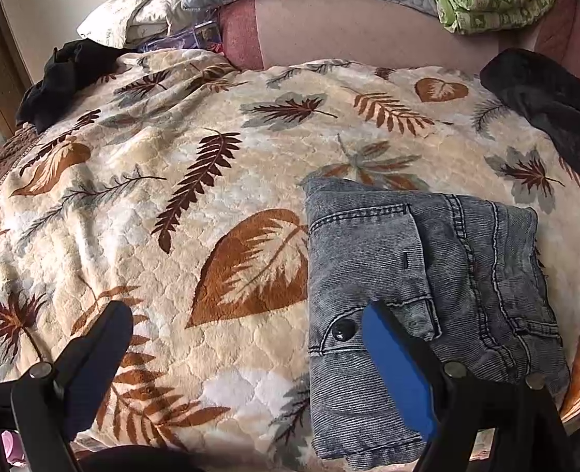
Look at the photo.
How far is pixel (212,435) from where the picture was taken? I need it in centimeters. 20.3 centimeters
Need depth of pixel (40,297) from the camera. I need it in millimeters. 257 millimeters
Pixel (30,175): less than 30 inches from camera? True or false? True
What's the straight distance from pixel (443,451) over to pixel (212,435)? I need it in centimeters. 20.6 centimeters
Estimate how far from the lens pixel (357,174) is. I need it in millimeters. 378 millimeters
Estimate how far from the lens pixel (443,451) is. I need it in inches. 2.0 inches
